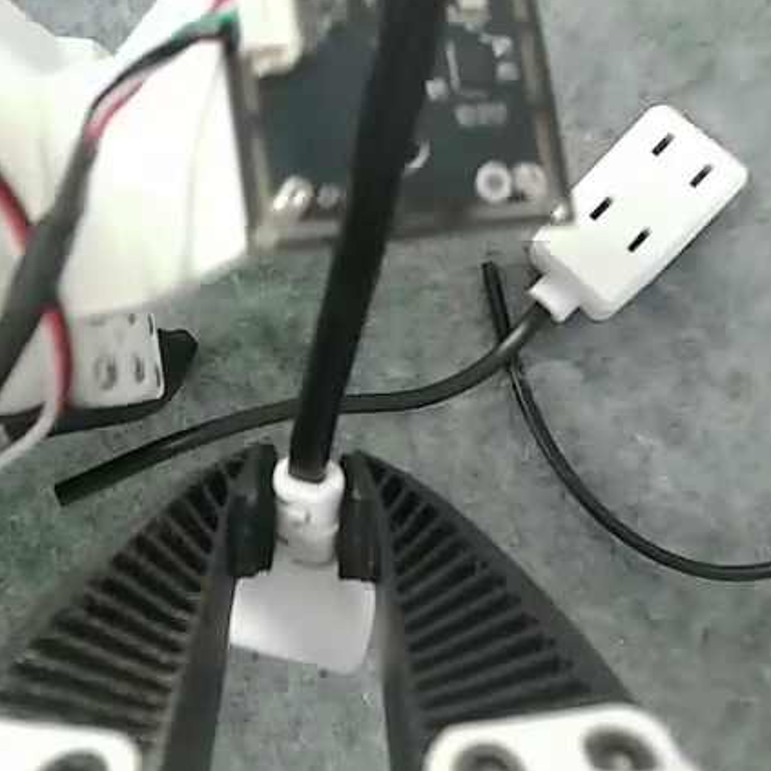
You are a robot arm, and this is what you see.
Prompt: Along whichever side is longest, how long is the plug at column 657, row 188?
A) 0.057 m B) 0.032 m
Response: A

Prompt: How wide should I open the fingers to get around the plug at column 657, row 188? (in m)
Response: 0.029 m.

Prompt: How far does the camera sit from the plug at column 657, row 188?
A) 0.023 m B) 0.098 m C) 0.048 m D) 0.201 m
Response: D

